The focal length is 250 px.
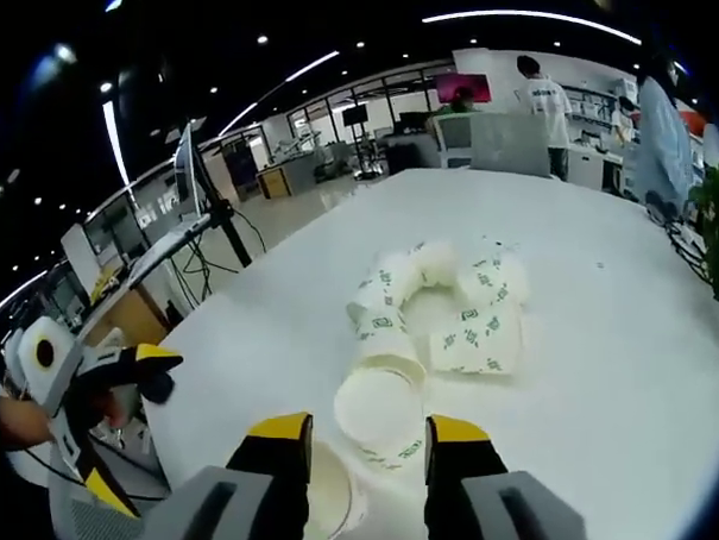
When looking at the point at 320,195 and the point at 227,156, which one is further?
the point at 227,156

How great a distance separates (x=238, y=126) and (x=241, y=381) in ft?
21.922

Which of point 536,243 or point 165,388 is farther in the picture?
point 536,243

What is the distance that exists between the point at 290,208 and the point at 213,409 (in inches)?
157.92

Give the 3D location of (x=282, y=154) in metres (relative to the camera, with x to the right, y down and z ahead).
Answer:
(-1.649, -2.521, 4.799)

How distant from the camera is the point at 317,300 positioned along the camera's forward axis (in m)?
0.385

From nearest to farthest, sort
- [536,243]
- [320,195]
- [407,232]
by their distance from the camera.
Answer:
[536,243] < [407,232] < [320,195]

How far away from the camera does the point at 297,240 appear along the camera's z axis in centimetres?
62.5

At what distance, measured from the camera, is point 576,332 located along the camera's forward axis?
207 mm

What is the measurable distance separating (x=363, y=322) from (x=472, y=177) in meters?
0.774

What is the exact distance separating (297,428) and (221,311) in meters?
0.439

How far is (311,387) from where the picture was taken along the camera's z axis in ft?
0.826

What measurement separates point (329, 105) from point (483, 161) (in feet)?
16.834

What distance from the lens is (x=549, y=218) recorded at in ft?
1.447

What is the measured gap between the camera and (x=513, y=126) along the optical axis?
1.007 meters

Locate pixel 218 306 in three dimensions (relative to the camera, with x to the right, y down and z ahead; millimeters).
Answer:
(-296, 68, 460)

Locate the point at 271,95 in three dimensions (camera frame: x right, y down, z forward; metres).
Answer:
(-1.939, -3.917, 4.311)

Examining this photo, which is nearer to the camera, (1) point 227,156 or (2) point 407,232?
(2) point 407,232

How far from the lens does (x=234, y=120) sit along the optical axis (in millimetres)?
4557

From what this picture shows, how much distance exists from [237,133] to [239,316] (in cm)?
648.7

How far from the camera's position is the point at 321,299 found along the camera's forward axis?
1.271 feet

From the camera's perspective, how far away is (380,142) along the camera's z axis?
4228 millimetres

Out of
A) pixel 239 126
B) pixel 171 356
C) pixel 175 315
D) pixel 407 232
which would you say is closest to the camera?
pixel 171 356
